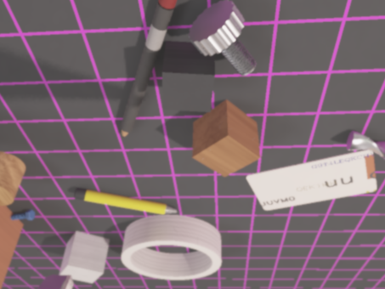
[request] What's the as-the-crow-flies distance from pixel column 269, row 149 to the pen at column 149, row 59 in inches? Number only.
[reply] 4.2
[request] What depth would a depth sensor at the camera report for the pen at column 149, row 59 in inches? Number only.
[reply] 7.1
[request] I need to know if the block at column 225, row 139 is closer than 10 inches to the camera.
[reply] yes
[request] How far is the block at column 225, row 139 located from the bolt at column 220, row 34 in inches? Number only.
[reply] 2.4
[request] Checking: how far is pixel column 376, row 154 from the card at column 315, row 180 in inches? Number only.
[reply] 1.8
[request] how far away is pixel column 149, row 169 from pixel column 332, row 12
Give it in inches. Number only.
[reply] 6.2
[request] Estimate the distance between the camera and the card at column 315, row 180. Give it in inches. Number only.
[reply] 10.6
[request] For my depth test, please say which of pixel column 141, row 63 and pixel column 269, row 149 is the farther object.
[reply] pixel column 269, row 149
